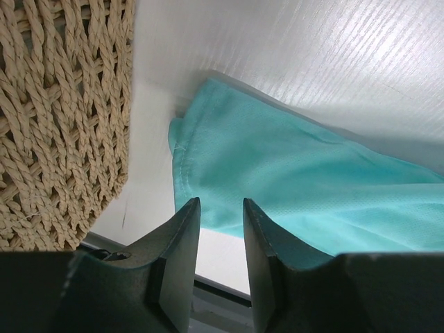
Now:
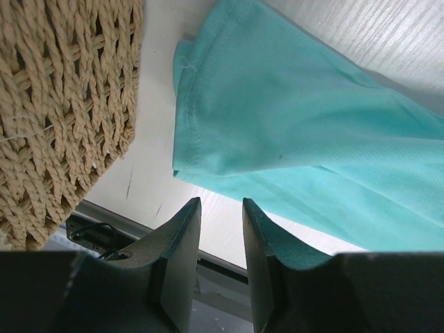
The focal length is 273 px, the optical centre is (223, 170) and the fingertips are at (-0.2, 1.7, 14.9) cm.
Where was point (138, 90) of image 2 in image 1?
[129, 143]
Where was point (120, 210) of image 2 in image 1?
[117, 238]
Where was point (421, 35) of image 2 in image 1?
[367, 96]
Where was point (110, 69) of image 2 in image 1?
[104, 136]
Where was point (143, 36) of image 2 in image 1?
[132, 102]
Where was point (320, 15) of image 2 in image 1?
[279, 90]
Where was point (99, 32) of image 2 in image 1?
[94, 113]
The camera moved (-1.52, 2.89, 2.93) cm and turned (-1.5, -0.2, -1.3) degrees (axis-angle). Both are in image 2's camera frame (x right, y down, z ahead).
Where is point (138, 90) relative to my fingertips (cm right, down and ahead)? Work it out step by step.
Same point in image 1: (129, 143)
Lens distortion: small
Without the rotation = (129, 143) rotated by (1.5, 0.2, 1.3) degrees = (130, 134)
Parallax in y = 134 - 90 = 44 px
Pixels from centre = 134 - 170 = -36 px
Depth = (focal length * move down - pixels from centre * move ahead) / parallax = (273 * 2.89 - (-36) * 2.93) / 44 = (788.97 - (-105.48)) / 44 = 894.45 / 44 = 20.3 cm
Right of the camera = (x - centre x) * depth / focal length = (138 - 223) * 20.3 / 273 = -6.3 cm
Down from the camera = (y - centre y) * depth / focal length = (90 - 170) * 20.3 / 273 = -5.9 cm
Offset = (right, down, depth) - fingertips = (-6.3, -5.9, 20.3) - (-0.2, 1.7, 14.9) = (-6.1, -7.6, 5.4) cm
Would closing now pinch that exact spot? no
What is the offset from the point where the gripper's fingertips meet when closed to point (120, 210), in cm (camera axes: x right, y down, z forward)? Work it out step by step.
Same point in image 1: (117, 238)
Lens distortion: small
Without the rotation = (117, 238) rotated by (1.5, 0.2, 1.3) degrees = (117, 228)
Parallax in y = 228 - 210 = 18 px
Pixels from centre = 228 - 170 = 58 px
Depth = (focal length * move down - pixels from centre * move ahead) / parallax = (273 * 2.89 - 58 * 2.93) / 18 = (788.97 - 169.94) / 18 = 619.03 / 18 = 34.4 cm
Right of the camera = (x - centre x) * depth / focal length = (120 - 223) * 34.4 / 273 = -13.0 cm
Down from the camera = (y - centre y) * depth / focal length = (210 - 170) * 34.4 / 273 = 5.0 cm
Offset = (right, down, depth) - fingertips = (-13.0, 5.0, 34.4) - (-0.2, 1.7, 14.9) = (-12.8, 3.3, 19.5) cm
Would closing now pinch that exact spot? no
